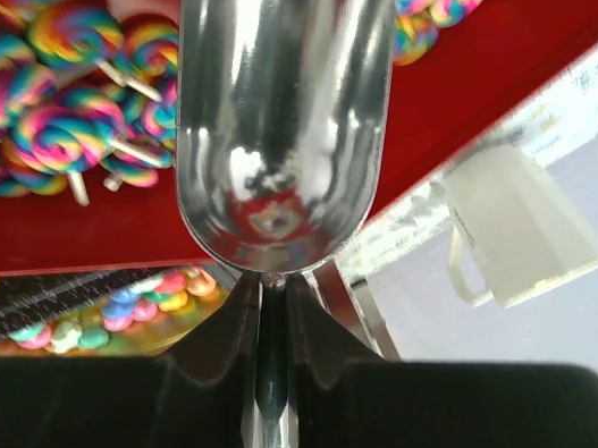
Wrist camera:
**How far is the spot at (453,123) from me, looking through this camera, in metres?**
0.184 metres

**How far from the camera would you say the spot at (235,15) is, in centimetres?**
10.2 centimetres

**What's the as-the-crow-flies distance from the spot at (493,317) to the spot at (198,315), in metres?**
0.351 metres

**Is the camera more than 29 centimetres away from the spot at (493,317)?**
Yes

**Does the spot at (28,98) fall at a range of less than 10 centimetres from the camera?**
No

